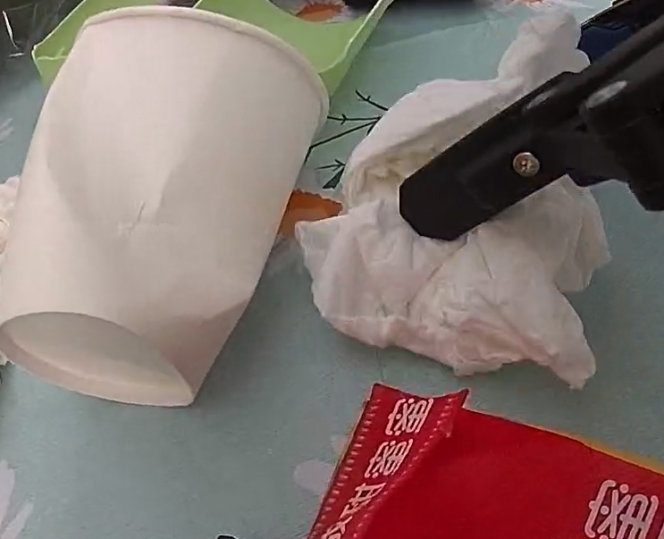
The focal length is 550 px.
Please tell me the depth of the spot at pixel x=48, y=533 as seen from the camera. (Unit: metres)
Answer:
I'd estimate 0.121 metres.
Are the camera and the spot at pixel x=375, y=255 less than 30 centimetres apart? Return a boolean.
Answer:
True
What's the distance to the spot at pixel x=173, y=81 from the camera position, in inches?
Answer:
The spot at pixel x=173, y=81 sits about 5.0 inches away.
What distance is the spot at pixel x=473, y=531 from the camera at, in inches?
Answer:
I'd estimate 3.8 inches.
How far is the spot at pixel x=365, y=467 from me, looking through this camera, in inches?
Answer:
4.3 inches.
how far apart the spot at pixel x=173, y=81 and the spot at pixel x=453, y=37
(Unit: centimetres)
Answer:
Just about 14.2 centimetres.
